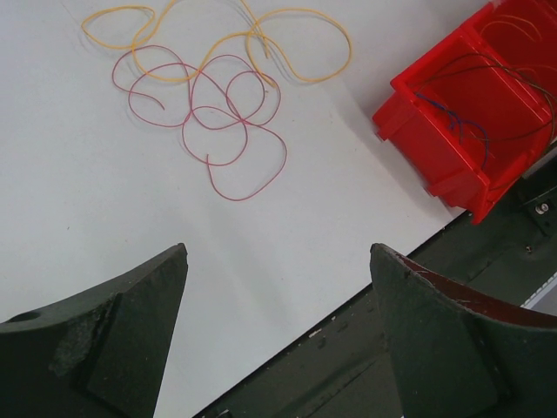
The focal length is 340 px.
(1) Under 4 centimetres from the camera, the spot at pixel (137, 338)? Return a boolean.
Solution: false
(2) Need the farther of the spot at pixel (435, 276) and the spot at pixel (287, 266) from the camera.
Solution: spot at pixel (287, 266)
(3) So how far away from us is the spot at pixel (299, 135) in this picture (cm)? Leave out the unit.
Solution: 39.6
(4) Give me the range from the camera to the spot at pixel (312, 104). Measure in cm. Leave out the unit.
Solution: 40.8
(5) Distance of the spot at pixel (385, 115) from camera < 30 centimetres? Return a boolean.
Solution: false
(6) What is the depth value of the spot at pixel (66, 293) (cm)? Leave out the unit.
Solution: 31.7
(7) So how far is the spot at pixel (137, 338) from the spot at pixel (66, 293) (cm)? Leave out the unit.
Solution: 27.3
